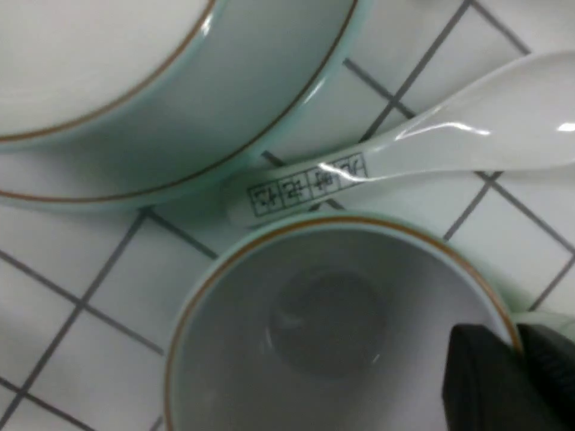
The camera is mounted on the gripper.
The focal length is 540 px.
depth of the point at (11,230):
18.6 cm
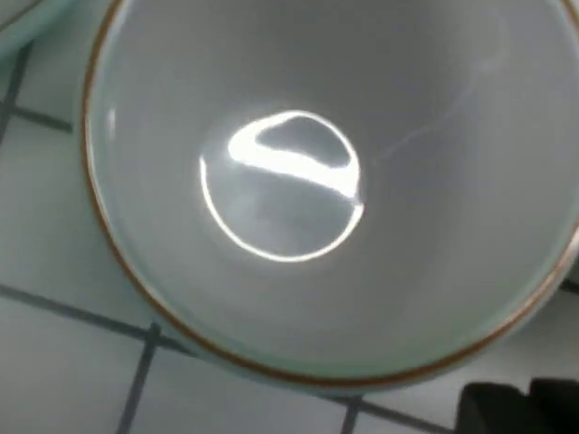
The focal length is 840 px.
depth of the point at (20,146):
18.2 cm
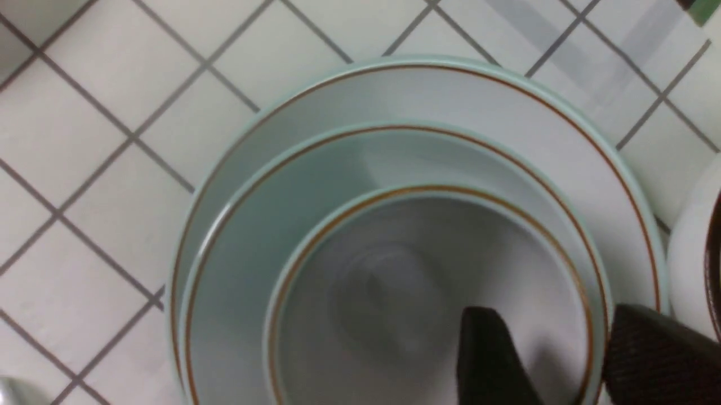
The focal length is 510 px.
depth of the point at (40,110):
18.7 cm
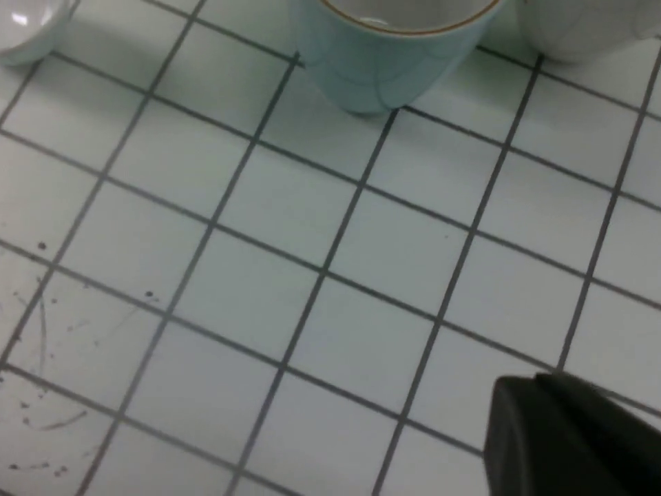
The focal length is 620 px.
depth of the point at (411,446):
23.0 cm
